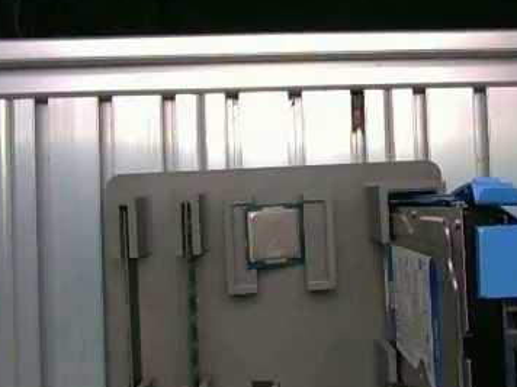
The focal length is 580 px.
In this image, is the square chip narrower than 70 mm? Yes
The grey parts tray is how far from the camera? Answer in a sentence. Measured from the camera, the grey parts tray is 350 mm away.
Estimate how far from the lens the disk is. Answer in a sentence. The distance from the camera to the disk is 277 mm.
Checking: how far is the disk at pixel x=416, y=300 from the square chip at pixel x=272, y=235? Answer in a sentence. From the disk to the square chip it is 103 mm.
